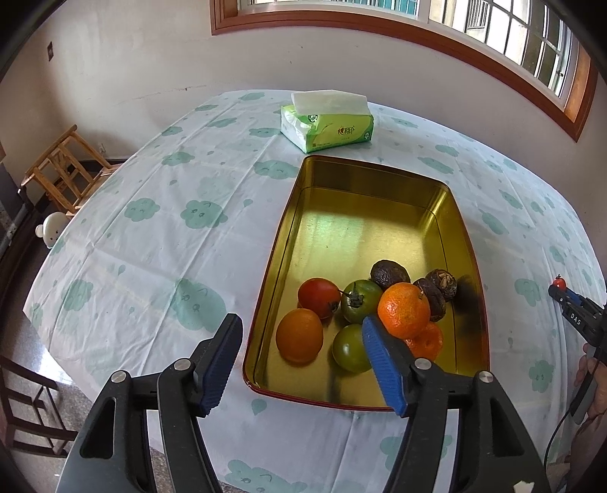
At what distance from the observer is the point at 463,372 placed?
148mm

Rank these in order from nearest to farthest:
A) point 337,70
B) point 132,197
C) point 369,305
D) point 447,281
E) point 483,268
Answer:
point 369,305
point 447,281
point 483,268
point 132,197
point 337,70

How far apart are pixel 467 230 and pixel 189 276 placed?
344mm

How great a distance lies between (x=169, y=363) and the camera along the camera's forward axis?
6.38 inches

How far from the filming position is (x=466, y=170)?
0.349 meters

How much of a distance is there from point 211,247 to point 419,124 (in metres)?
0.544

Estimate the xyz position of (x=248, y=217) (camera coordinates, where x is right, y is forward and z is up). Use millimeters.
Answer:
(-60, 255, 45)

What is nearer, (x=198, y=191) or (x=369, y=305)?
(x=369, y=305)

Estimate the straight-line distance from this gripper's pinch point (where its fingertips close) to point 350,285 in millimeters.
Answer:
63

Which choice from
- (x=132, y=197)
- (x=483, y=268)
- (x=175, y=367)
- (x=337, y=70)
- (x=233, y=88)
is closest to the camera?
(x=175, y=367)

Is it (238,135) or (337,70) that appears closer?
(238,135)

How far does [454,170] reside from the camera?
34.2 centimetres

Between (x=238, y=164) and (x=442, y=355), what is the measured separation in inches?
13.66

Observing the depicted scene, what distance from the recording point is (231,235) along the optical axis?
24.0 cm

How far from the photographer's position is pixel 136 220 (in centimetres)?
25.3

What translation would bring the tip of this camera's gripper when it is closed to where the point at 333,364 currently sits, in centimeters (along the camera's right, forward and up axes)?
(2.5, 4.0, -4.9)

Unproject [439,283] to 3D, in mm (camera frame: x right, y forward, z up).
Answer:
(127, 188, -24)

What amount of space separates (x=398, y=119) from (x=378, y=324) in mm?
538

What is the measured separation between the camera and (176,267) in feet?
0.708

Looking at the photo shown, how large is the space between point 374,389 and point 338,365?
36 millimetres

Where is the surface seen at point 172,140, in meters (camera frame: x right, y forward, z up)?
(-0.262, 0.378, 0.239)

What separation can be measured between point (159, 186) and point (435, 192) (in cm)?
37.8

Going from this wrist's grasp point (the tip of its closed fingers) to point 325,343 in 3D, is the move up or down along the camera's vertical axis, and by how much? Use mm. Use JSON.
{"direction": "down", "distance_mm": 34}

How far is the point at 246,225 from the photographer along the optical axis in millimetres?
248

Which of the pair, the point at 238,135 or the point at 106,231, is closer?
the point at 106,231

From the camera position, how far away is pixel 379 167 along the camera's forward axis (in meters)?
0.241

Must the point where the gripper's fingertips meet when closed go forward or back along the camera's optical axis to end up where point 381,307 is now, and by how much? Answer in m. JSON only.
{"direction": "forward", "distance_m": 0.021}
